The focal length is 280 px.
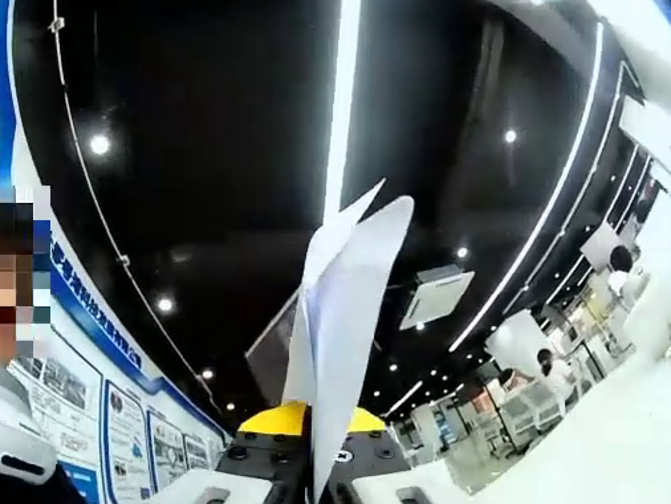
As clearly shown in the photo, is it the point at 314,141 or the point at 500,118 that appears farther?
the point at 500,118

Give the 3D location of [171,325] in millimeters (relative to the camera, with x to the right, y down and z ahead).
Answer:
(-1889, 827, 2748)

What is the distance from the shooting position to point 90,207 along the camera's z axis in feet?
5.17

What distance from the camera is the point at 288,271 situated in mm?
2777

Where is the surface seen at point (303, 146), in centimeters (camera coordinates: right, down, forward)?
(-24.2, -83.6, 208.5)

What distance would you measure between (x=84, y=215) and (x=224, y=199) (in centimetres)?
123.4

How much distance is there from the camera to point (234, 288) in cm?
271.0

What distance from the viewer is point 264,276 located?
2.74 meters

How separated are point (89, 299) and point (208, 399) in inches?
130.21

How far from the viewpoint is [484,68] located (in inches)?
78.72

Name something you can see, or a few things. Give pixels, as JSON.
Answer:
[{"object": "papers", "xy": [344, 313]}]

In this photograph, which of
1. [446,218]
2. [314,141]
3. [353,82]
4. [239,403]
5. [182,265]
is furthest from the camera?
[239,403]

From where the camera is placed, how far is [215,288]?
2.64 meters

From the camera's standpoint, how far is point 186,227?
2158 mm

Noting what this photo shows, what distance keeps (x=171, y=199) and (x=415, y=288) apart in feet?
9.05

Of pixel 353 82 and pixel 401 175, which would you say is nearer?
pixel 353 82

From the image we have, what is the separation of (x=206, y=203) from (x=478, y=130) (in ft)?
8.85

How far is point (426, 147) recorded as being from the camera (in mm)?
2425
